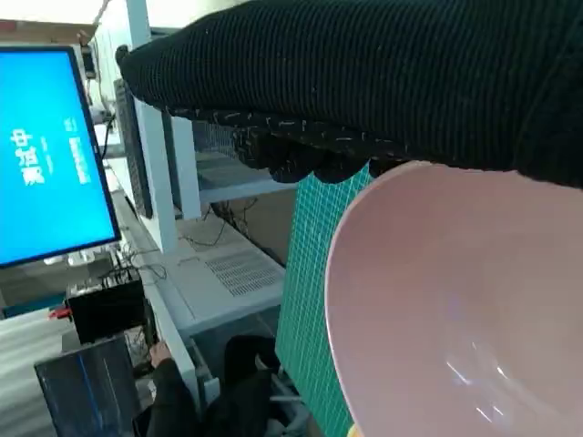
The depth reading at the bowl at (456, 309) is 0.182 m.
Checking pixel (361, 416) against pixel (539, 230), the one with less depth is pixel (539, 230).
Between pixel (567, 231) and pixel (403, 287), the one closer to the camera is pixel (567, 231).
